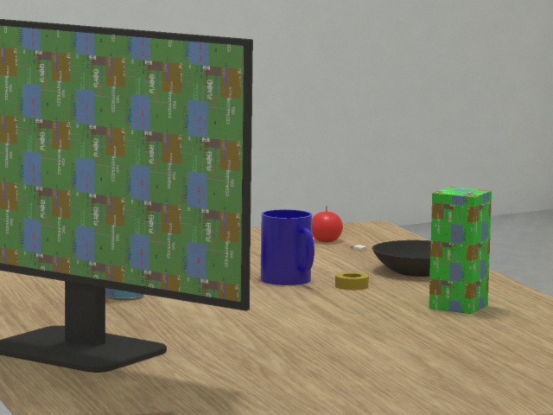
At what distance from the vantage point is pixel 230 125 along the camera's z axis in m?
2.90

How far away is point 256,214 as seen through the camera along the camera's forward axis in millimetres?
7174

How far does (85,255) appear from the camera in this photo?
10.094ft

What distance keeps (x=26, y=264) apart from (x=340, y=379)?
503 mm

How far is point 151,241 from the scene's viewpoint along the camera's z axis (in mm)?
3006

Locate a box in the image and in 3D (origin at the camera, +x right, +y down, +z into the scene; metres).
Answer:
(460, 249), at (0.288, 0.066, 3.387)

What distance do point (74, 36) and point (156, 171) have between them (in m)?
0.23

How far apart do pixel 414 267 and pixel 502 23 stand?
4092 millimetres

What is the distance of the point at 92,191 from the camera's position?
10.018 feet

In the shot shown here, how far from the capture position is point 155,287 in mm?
3013

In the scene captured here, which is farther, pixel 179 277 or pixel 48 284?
pixel 48 284

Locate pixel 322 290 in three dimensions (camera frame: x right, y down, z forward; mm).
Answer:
(76, 136, 3555)

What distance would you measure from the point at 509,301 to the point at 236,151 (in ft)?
2.50

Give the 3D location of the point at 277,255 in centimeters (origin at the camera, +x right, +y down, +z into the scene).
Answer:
(0.2, 7.9, 358.1)

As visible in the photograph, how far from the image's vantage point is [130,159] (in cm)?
300.7

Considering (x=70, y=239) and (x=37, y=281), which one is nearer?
(x=70, y=239)

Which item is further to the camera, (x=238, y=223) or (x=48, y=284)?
(x=48, y=284)

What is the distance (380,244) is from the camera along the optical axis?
12.295ft
